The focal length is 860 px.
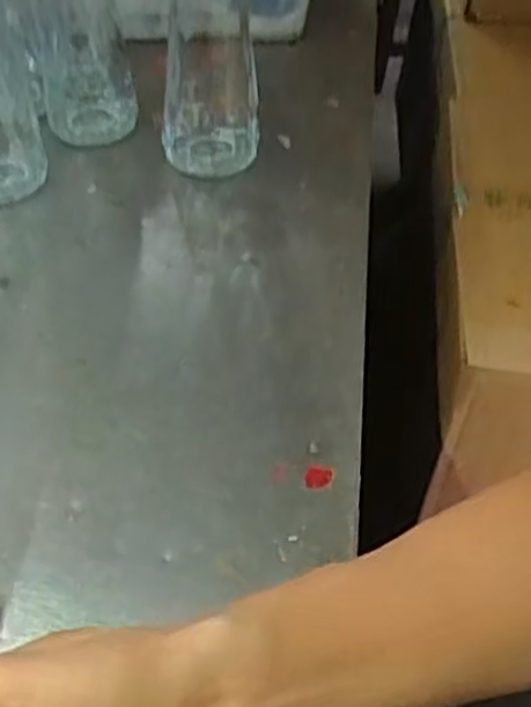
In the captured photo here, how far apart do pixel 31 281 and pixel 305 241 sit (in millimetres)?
189

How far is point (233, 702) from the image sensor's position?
27.1 cm

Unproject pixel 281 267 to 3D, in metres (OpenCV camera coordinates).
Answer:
(0.010, -0.055, 0.578)

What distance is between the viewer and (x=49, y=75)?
0.65 meters

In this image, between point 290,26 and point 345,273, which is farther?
point 290,26

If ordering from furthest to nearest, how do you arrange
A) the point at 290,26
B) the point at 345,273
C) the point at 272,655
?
the point at 290,26 > the point at 345,273 > the point at 272,655

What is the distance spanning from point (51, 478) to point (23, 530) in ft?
0.11

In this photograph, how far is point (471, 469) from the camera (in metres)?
0.68

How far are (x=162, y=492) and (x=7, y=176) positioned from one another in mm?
289

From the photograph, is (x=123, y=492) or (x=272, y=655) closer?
(x=272, y=655)

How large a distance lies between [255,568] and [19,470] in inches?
5.36

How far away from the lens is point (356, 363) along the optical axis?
50.6 cm

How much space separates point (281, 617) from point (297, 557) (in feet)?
0.45

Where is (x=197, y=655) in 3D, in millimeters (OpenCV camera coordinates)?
(-22, 98, 270)

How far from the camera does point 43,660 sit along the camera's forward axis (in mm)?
262

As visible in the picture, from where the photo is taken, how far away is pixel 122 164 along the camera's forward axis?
2.071 feet

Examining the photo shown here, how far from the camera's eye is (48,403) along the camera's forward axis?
0.47m

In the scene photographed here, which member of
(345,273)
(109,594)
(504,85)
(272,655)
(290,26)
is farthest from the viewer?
(504,85)

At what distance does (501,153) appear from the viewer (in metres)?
1.02

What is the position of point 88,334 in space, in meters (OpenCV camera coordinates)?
(-0.106, -0.011, 0.513)

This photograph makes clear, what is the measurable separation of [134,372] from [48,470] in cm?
8.4

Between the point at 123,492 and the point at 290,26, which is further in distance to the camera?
the point at 290,26

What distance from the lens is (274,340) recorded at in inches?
21.02
